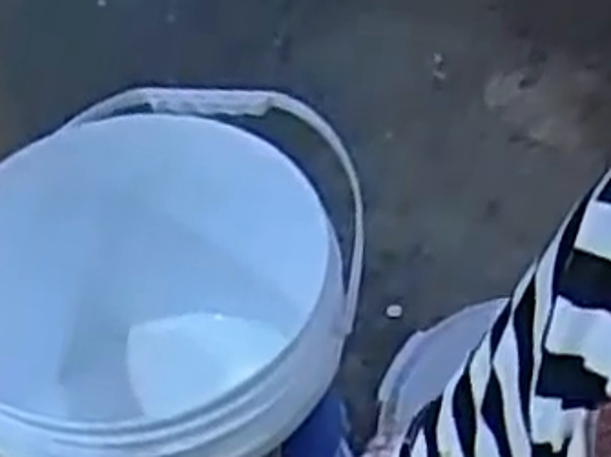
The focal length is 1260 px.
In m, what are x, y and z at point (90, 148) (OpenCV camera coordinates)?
(-0.175, -0.065, 1.030)

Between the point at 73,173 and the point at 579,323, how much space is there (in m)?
0.796

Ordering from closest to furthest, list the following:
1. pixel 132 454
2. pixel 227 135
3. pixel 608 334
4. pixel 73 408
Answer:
1. pixel 608 334
2. pixel 132 454
3. pixel 227 135
4. pixel 73 408

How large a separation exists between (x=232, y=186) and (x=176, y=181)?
5.0 centimetres

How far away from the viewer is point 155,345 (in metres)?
1.239

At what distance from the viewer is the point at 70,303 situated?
3.884 feet

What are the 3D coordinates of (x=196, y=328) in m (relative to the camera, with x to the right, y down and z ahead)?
(-0.108, 0.099, 1.235)

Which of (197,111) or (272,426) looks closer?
(272,426)

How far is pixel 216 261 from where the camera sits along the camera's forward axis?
117.7cm

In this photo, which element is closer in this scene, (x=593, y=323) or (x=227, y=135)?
(x=593, y=323)

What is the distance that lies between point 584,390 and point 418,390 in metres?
0.994

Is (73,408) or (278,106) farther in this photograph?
(73,408)

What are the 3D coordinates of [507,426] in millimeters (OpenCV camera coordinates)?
(57, 56, 353)

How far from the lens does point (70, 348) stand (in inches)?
48.25

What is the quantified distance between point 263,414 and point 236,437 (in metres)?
0.030

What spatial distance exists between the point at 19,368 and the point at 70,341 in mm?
58

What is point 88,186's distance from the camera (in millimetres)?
1071

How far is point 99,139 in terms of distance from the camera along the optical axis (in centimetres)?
102.4

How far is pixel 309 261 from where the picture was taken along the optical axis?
46.98 inches

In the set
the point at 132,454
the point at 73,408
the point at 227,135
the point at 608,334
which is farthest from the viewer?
the point at 73,408

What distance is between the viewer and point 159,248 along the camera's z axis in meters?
1.155

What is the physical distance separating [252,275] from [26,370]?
9.56 inches

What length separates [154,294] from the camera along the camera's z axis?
1198 millimetres
